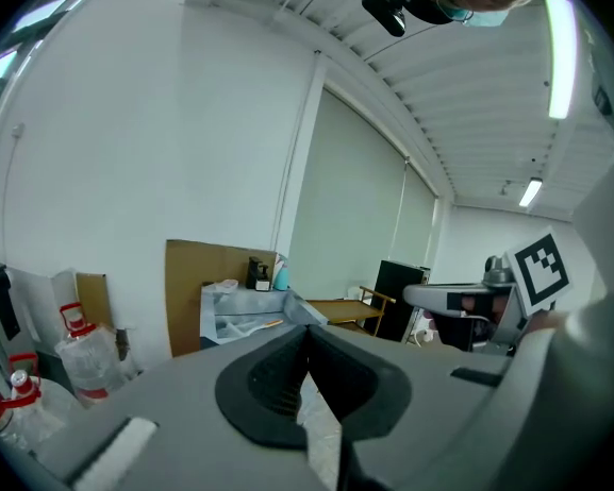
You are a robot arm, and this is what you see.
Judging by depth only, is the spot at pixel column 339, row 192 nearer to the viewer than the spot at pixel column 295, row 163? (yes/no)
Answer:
No.
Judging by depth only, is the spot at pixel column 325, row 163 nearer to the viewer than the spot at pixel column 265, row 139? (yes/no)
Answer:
No.
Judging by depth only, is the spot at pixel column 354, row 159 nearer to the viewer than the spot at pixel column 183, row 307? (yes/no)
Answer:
No.
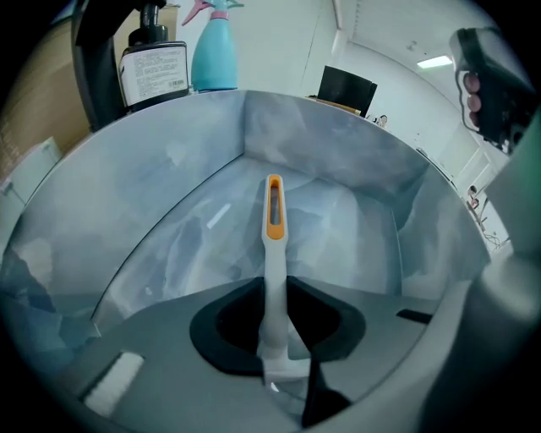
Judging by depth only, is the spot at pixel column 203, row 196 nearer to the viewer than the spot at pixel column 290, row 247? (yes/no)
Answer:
No.
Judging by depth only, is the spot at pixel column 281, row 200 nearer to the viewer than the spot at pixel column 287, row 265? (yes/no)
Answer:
No.
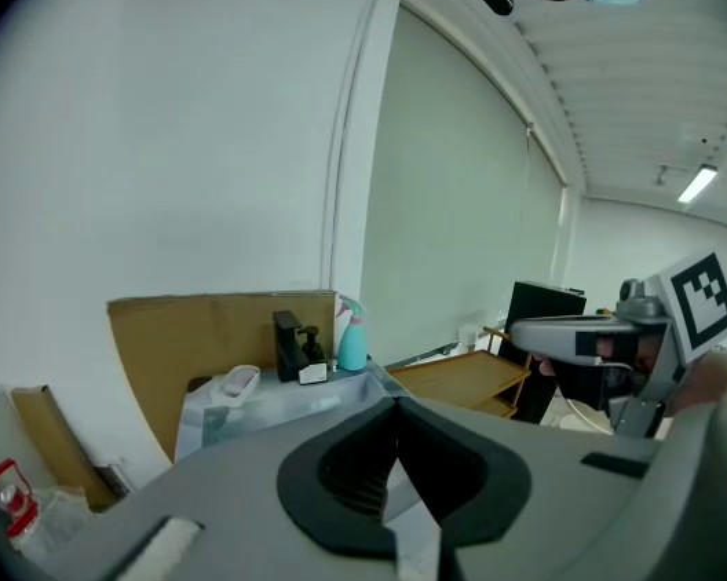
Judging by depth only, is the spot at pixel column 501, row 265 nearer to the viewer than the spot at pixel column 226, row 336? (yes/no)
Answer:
No.
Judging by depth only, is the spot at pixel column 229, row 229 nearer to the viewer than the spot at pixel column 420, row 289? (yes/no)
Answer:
Yes.
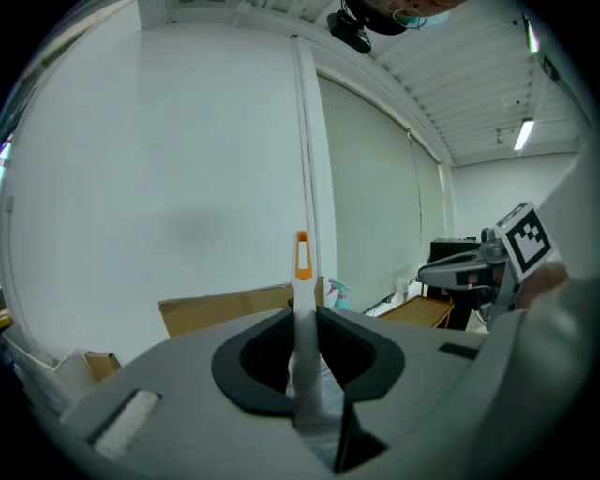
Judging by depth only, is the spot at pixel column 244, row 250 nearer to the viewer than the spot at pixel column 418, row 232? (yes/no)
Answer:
Yes.
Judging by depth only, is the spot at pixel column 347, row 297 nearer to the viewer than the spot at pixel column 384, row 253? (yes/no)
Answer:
Yes.
